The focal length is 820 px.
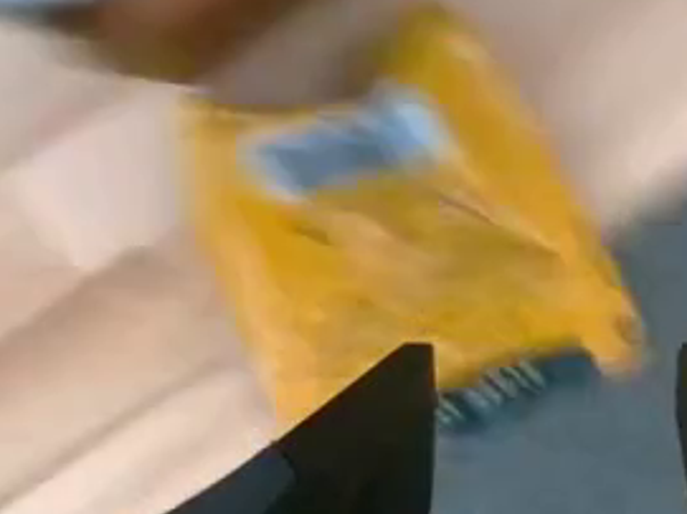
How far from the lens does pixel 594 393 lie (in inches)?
5.76

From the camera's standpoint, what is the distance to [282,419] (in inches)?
6.03

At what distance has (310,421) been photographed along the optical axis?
3.31 inches

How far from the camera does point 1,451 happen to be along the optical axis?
160 millimetres

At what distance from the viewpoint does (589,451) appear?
14.8cm

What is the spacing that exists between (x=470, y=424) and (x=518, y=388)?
0.44 inches

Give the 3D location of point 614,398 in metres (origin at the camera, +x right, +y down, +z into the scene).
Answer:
(0.050, 0.026, 0.146)

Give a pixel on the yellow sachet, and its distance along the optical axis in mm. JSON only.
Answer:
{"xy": [404, 224], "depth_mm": 135}

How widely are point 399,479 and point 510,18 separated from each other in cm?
8.9

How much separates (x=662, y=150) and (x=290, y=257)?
0.224 feet

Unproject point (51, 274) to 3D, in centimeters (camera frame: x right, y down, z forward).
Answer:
(-5.0, 0.3, 15.4)

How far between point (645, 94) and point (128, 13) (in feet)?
0.296

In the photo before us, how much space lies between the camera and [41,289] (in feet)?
0.507

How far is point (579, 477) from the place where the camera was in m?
0.149

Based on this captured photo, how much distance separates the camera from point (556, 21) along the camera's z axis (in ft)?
0.456
